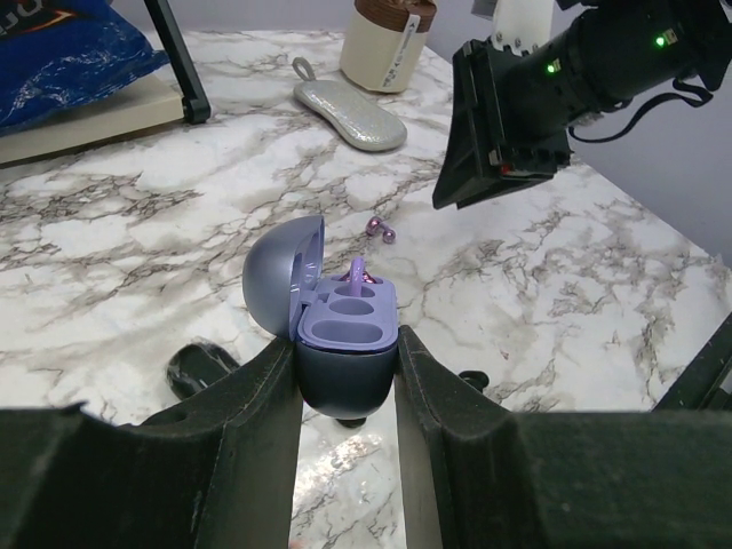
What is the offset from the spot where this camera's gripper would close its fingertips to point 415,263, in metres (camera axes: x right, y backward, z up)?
(0.050, -0.271, 0.034)

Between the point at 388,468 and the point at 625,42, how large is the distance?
28.2 centimetres

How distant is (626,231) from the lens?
572mm

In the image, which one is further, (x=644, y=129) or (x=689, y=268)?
(x=644, y=129)

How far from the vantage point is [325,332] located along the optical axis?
120 millimetres

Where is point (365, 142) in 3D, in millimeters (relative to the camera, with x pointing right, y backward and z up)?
(-4, -517, 159)

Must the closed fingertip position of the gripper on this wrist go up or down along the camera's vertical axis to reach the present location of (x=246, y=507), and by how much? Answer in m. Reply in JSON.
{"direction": "down", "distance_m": 0.022}

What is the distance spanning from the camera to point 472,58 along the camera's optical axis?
1.032 ft

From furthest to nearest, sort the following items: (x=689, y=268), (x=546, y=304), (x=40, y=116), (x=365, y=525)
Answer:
(x=689, y=268)
(x=546, y=304)
(x=40, y=116)
(x=365, y=525)

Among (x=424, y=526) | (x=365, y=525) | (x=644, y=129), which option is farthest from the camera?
(x=644, y=129)

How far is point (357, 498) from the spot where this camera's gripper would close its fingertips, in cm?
16.3

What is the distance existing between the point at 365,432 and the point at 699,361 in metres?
0.361

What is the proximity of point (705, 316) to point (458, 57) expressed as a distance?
40.7 cm

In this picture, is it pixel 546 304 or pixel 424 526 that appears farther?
pixel 546 304

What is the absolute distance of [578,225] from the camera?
1.796ft

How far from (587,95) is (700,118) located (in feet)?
1.532

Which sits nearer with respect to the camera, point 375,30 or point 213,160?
point 213,160

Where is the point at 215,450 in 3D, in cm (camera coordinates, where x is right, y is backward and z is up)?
(-2.2, -6.4, -2.4)

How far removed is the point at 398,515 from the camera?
0.267 meters

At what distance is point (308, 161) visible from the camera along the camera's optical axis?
18.95 inches

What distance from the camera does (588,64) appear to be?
0.843 ft

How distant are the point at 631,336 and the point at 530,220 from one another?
0.558 feet

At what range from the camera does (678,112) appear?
611 mm

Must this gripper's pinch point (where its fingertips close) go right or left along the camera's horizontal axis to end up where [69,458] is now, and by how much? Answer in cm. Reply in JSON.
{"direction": "left", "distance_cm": 1.9}

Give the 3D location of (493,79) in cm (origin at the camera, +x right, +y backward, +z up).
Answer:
(8.5, -30.5, 13.7)

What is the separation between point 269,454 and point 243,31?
2.349 feet

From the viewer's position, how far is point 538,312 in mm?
422
